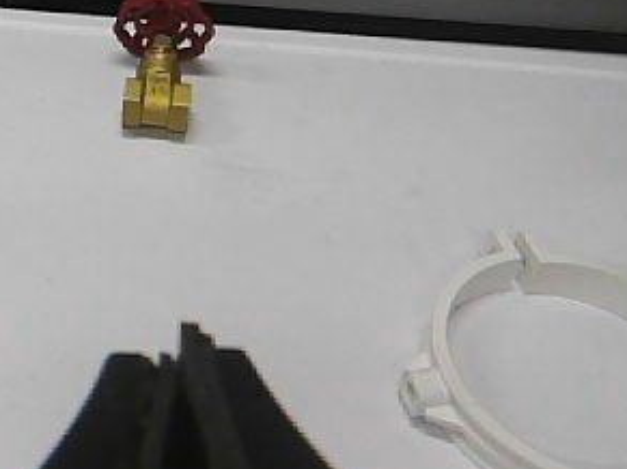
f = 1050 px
Between the spot at <199, 371> and the spot at <518, 257>, the lens is nearest to the spot at <199, 371>.
Relative to the camera, the spot at <78, 125> sits at a depth of 52 cm.
Relative to the camera, the spot at <268, 93> sits at a depth of 56 cm.
The range from the camera to the spot at <617, 177> is 57 cm.
The range from the camera to the spot at <231, 108> is 55 cm.
